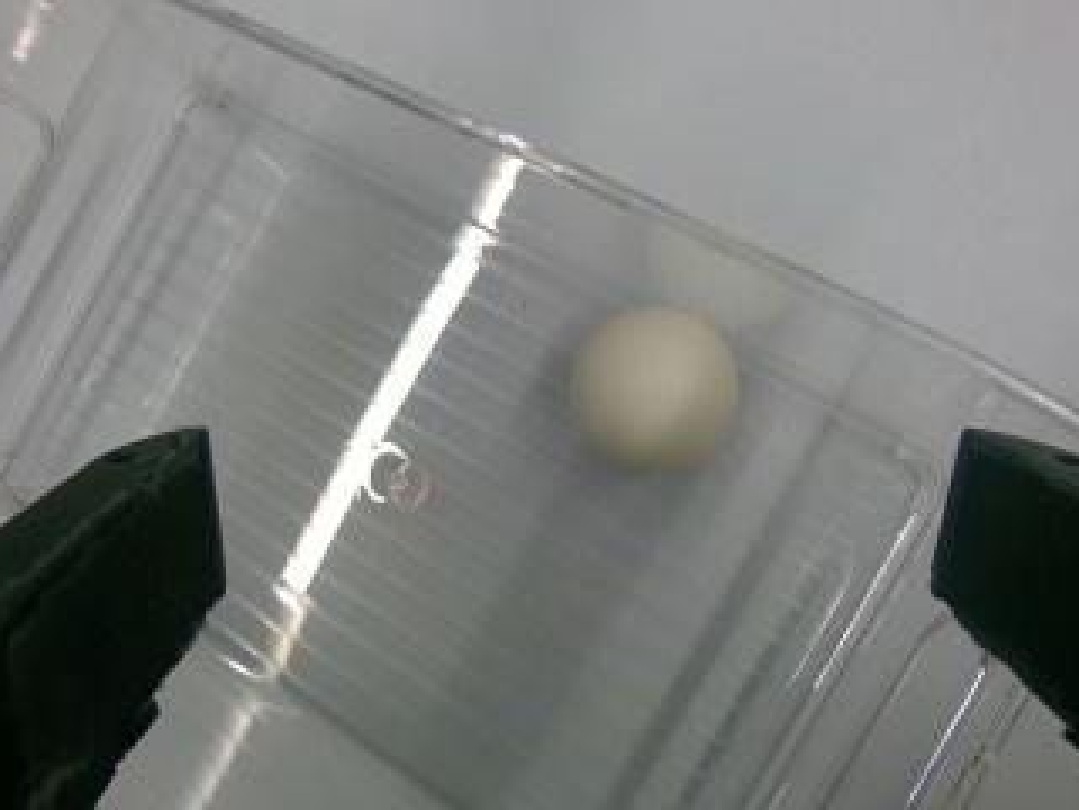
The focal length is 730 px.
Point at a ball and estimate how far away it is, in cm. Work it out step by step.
Pixel: (655, 386)
Opposite edges: (571, 386), (736, 386)
Size in pixels = 736 - 571 = 165 px
Real size: about 4.0 cm
Depth = focal length * real size / size in pixels = 730 * 4.0 / 165 = 17.7 cm
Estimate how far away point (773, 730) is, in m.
0.19
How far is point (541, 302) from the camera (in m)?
0.21
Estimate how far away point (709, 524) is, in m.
0.20
